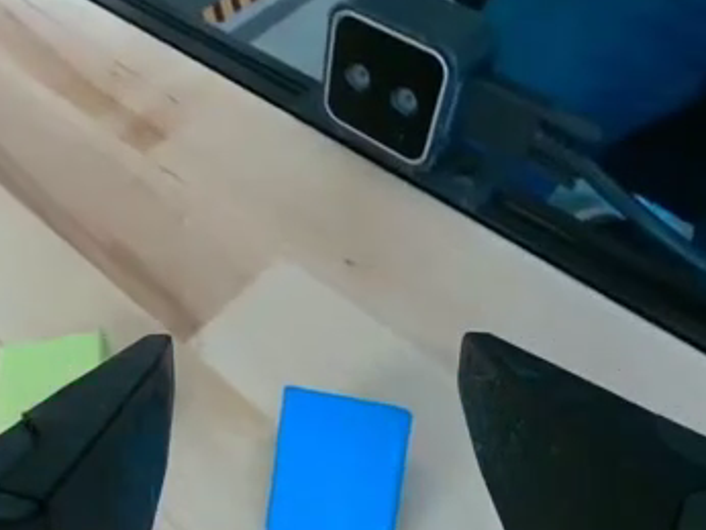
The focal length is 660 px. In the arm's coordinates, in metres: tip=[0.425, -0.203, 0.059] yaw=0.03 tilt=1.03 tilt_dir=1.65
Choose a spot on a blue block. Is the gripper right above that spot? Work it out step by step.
Blue block: at (337, 478)
Spot straight below the gripper: (330, 478)
Gap right in the picture ≈ 0.002 m
Gap up in the picture ≈ 0.000 m
Picture right, in the arm's axes = (cos(yaw), sin(yaw)) = (cos(0.03), sin(0.03)) = (1.000, 0.030)
Picture up, in the arm's axes = (-sin(yaw), cos(yaw)) = (-0.030, 1.000)
Move = gap right × picture right + gap up × picture up = 0.002 × (1.000, 0.030) + 0.000 × (-0.030, 1.000) = (0.002, 0.000) m
Goal = tip + move = (0.425, -0.203) + (0.002, 0.000) = (0.427, -0.203) m
Length of the move = √(0.002² + 0.000²) = 0.002 m
Lined up (within 0.02 m)? 0.002 < 0.02, so yes
